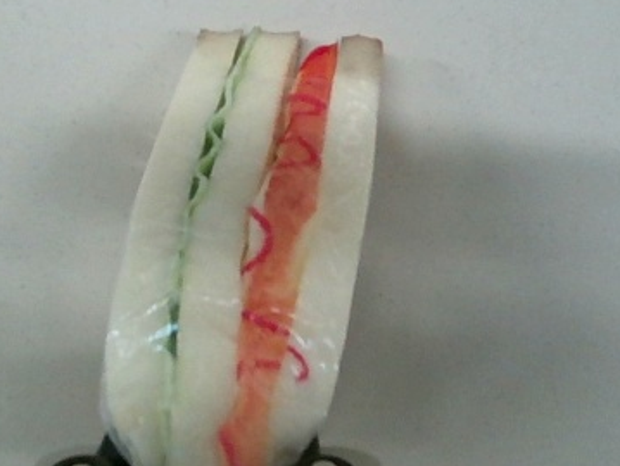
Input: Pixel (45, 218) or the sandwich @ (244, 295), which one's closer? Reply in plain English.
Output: The sandwich @ (244, 295) sits closer.
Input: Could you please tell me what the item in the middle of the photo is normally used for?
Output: It looks like a sandwich, which is normally eaten as a snack or light meal.
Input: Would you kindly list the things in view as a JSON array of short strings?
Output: ["wrapped sandwich", "dark gripper tips", "pale grey surface"]
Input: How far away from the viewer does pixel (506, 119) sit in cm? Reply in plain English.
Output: 19.0 centimetres, roughly.
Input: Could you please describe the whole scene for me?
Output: A sandwich in clear wrapping, with three layers of white bread, stands out against a plain pale grey surface. One gap between the bread layers shows a thin green filling and the other a thicker orange-red one, with red squiggly lines over it. Dark parts that appear to be the gripper's tips are just visible at the bottom edge, on either side of the sandwich.
